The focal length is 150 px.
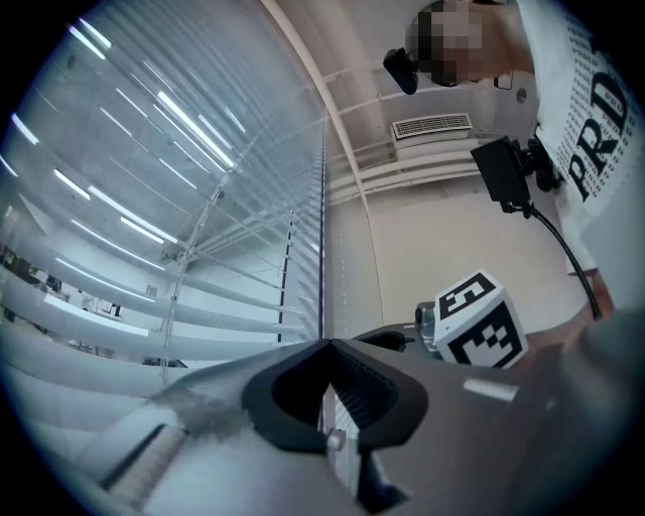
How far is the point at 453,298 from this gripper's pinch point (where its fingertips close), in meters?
0.11

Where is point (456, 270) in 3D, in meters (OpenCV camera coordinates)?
(1.260, 0.110, 1.189)

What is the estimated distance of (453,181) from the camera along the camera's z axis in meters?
1.58

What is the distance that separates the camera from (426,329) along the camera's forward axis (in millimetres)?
128

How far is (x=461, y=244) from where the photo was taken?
126.0 cm

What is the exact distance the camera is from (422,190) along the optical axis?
167.9 centimetres

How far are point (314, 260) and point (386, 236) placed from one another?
1528 mm

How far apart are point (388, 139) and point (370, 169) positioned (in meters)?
0.64

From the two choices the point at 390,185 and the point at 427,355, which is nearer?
the point at 427,355

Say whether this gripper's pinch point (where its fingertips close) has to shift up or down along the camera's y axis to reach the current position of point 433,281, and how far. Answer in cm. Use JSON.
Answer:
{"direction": "down", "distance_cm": 15.5}

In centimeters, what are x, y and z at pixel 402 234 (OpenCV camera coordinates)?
(84.2, -26.7, 151.9)

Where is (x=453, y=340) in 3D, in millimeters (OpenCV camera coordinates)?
(84, 53, 75)

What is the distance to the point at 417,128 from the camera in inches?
42.62

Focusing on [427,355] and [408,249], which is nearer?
[427,355]

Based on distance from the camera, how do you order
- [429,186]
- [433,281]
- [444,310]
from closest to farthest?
[444,310] < [433,281] < [429,186]

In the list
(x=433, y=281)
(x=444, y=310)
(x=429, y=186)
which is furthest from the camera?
(x=429, y=186)

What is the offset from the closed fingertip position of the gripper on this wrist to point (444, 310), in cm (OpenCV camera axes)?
(9.6, -0.9, -0.3)

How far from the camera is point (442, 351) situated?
79 mm

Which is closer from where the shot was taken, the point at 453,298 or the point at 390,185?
the point at 453,298

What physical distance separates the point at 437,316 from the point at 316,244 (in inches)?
7.24

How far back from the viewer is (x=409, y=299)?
1.23 meters

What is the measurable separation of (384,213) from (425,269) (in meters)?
0.81

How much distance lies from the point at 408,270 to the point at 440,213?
854 mm

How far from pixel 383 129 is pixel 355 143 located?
378 millimetres

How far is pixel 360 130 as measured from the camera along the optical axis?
1444mm

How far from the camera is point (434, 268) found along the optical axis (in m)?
1.27
